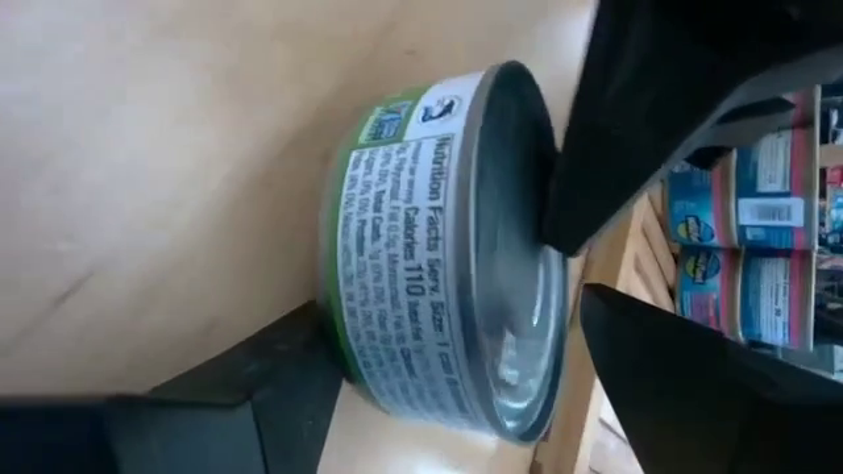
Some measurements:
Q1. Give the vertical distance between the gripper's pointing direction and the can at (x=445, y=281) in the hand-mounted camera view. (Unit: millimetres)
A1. 22 up

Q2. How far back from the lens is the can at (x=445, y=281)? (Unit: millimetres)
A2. 75

